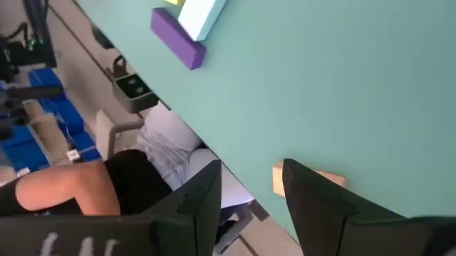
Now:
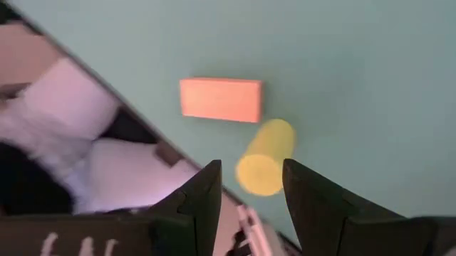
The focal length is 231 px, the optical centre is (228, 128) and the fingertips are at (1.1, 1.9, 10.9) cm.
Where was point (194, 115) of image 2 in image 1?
[279, 193]
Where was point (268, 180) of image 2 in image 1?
out of view
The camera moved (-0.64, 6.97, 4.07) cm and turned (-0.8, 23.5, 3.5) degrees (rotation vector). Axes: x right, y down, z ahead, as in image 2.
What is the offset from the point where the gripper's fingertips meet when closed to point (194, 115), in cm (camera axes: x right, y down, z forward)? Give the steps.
In image 1: (279, 193)
Lens distortion: small
With the camera's turn undone = (279, 193) rotated by (0.8, -23.5, -3.5) degrees = (187, 189)
Disparity in y = 189 − 115 = 74 px
Pixels from centre = 189 − 128 = 61 px
Depth = (focal length × move down − pixels from centre × move ahead) / disparity = (231 × 6.97 − 61 × 4.07) / 74 = (1610.07 − 248.27) / 74 = 1361.8 / 74 = 18.4 cm
Right of the camera = (x − centre x) × depth / focal length = (194 − 228) × 18.4 / 231 = -2.7 cm
Down from the camera = (y − centre y) × depth / focal length = (115 − 128) × 18.4 / 231 = -1.0 cm
Offset = (right, down, depth) − fingertips = (-2.7, -1.0, 18.4) − (1.1, 1.9, 10.9) = (-3.8, -2.9, 7.5) cm
Between the fingers? no
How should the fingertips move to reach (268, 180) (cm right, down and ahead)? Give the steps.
In image 1: out of view, so can't triangulate
Depth by eye ≈ 13.9 cm
Right of the camera = (x − centre x) × depth / focal length = (268 − 228) × 13.9 / 231 = 2.4 cm
Down from the camera = (y − centre y) × depth / focal length = (180 − 128) × 13.9 / 231 = 3.1 cm
Offset = (right, down, depth) − fingertips = (2.4, 3.1, 13.9) − (1.1, 1.9, 10.9) = (1.3, 1.2, 3.0) cm
Between the fingers? no
